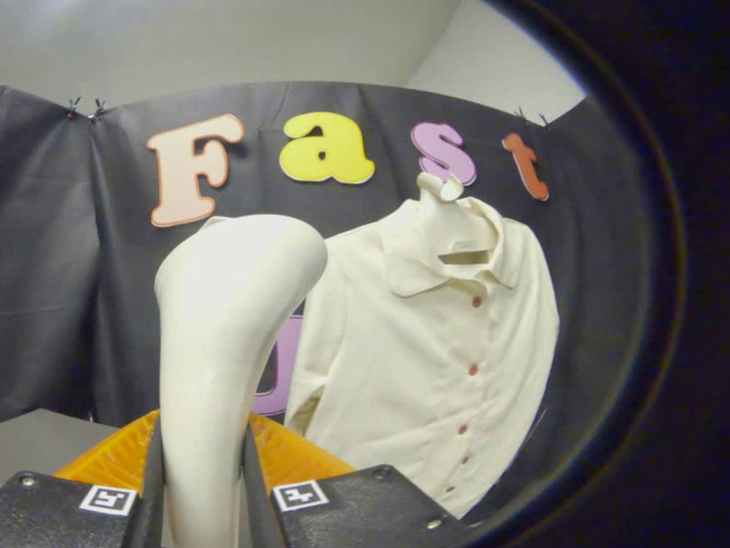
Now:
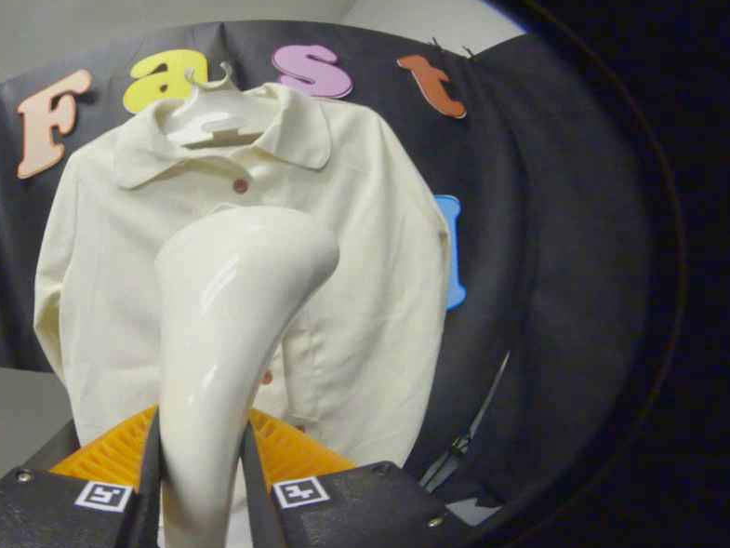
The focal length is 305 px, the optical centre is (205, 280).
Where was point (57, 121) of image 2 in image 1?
[204, 169]
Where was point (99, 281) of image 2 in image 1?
[372, 376]
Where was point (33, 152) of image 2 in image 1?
[172, 199]
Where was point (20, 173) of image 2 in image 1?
[156, 220]
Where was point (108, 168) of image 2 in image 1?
[379, 271]
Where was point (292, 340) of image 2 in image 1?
[484, 412]
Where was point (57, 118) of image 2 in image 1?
[204, 166]
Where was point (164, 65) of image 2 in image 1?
[318, 129]
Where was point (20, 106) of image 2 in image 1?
[151, 141]
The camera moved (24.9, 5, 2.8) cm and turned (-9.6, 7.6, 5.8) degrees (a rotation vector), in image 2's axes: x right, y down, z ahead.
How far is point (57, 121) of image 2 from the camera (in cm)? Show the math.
Match in image 1: (204, 169)
Lens distortion: too large to triangulate
Depth by eye ≈ 61.6 cm
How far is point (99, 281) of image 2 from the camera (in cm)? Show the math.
Match in image 1: (372, 376)
Lens distortion: too large to triangulate
Depth by eye ≈ 28.2 cm
